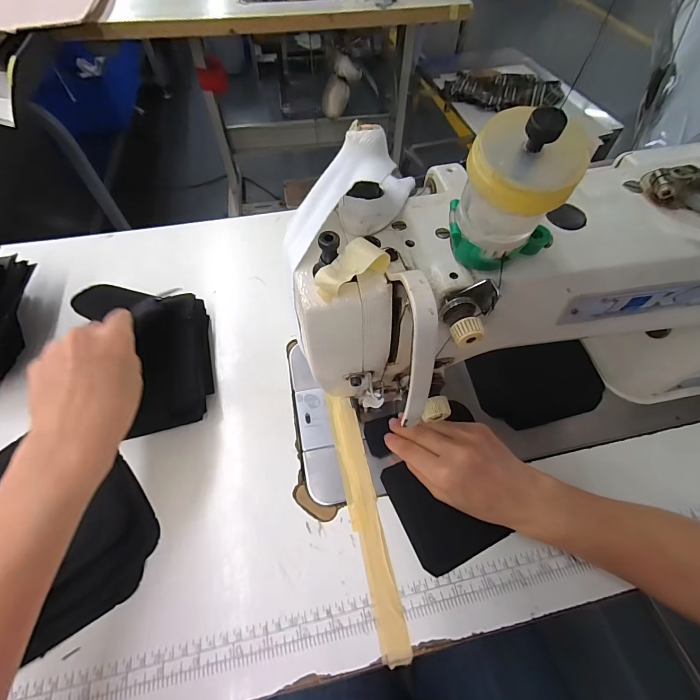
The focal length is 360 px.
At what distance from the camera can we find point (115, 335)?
26.0 centimetres

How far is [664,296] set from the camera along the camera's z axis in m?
0.204

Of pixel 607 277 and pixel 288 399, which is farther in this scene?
pixel 288 399

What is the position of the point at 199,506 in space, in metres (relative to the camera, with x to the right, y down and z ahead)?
(-0.134, 0.140, 0.324)

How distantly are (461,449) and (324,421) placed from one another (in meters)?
0.139

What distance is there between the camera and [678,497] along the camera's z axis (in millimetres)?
323

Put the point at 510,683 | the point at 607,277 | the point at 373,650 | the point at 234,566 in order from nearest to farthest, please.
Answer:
the point at 607,277, the point at 373,650, the point at 234,566, the point at 510,683

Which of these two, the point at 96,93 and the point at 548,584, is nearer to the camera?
the point at 548,584

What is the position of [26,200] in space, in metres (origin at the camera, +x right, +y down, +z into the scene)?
(-1.117, -0.516, 1.252)

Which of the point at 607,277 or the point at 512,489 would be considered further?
the point at 512,489

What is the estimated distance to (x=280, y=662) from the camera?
0.267m

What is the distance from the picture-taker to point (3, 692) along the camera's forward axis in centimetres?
19.4

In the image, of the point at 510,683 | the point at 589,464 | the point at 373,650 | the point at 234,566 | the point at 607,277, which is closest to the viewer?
the point at 607,277

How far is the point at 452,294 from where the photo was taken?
174 millimetres

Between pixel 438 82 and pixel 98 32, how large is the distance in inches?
43.05

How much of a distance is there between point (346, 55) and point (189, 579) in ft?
4.744

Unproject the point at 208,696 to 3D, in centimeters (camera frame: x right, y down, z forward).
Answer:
(-10.0, 24.5, 25.7)

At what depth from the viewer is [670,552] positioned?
0.260 metres

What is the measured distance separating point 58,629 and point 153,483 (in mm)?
113

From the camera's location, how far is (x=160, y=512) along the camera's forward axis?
319 mm

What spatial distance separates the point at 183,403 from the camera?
34.2cm

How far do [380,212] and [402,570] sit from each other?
0.277 metres

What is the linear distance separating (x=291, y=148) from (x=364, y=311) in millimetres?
1803
